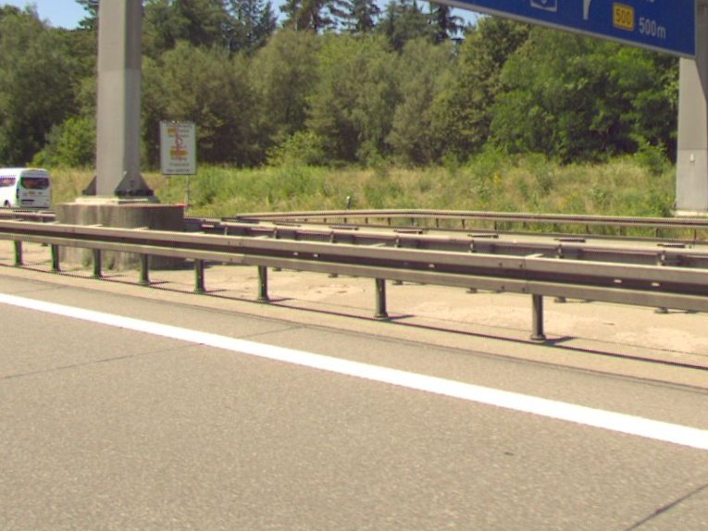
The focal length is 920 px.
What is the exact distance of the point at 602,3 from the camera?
76.8 ft

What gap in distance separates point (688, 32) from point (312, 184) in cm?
2261

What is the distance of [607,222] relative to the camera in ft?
95.6

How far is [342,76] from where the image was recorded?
7512 cm

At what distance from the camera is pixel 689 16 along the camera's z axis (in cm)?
2663

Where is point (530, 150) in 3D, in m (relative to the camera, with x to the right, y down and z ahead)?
(8.60, -5.39, 43.85)

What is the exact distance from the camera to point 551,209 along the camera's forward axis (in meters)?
33.0

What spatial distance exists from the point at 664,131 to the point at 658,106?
112 centimetres

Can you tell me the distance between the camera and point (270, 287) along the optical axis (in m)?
12.2

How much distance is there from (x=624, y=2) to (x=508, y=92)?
24471 mm

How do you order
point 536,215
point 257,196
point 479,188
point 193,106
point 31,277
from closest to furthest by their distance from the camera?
point 31,277, point 536,215, point 479,188, point 257,196, point 193,106

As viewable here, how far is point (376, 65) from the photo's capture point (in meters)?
72.8

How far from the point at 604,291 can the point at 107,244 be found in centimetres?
782

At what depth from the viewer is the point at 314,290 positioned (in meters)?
11.9

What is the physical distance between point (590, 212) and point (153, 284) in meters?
21.5

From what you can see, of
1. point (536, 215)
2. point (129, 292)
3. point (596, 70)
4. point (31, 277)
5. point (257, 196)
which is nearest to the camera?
point (129, 292)

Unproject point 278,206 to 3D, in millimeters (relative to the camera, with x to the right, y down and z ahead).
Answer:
(-3525, -2768, 44919)

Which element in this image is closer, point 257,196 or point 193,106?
point 257,196

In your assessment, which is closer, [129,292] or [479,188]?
[129,292]

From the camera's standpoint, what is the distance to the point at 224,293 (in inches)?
456

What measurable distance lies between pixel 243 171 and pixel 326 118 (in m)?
24.9

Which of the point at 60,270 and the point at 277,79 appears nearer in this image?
the point at 60,270

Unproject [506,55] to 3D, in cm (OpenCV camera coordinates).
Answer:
(861, -1148, 5082)
